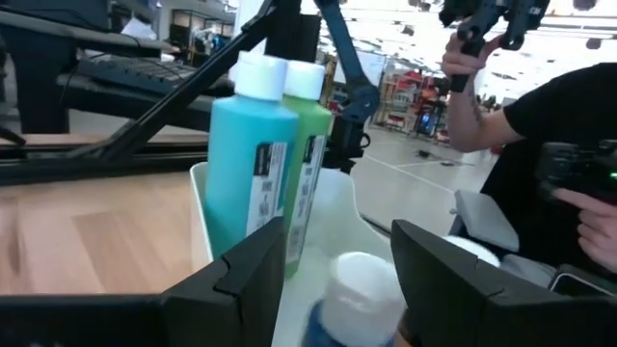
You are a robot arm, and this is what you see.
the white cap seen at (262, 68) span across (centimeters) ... 2.5
